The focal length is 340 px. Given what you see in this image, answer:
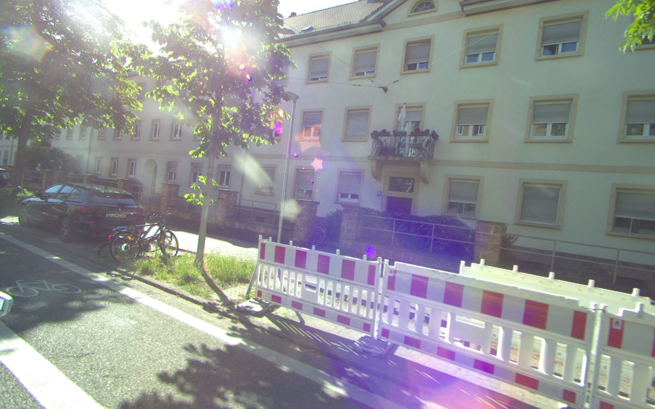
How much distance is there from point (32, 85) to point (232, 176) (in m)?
10.1

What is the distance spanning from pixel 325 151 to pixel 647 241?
1290 cm

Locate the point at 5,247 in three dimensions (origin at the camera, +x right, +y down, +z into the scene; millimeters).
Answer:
(-6559, 668, 6832)

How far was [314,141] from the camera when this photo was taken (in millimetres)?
17727

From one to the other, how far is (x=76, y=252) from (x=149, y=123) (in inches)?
846

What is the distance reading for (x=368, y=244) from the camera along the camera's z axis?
30.1 feet

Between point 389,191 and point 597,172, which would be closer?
point 597,172

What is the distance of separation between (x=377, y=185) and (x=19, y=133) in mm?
14361

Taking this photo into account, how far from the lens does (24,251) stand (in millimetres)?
6839

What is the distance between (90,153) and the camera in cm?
3055

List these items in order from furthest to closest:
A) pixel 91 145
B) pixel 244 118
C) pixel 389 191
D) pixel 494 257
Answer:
pixel 91 145, pixel 389 191, pixel 494 257, pixel 244 118

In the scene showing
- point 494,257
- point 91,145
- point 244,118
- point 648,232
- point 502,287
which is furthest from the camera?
point 91,145

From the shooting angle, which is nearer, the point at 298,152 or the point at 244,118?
the point at 244,118

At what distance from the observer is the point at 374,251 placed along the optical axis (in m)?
9.15

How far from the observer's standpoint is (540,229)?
12310mm

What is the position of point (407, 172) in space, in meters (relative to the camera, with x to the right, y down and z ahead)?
(3.49, -1.77, 15.05)

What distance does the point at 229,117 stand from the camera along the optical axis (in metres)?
7.68

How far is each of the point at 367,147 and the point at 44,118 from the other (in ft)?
45.0

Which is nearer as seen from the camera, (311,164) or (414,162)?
(414,162)

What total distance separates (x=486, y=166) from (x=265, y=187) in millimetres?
11537

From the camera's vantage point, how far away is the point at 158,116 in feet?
83.0

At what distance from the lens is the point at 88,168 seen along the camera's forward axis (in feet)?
100

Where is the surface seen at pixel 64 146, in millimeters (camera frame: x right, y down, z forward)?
(-26194, -6446, 33335)
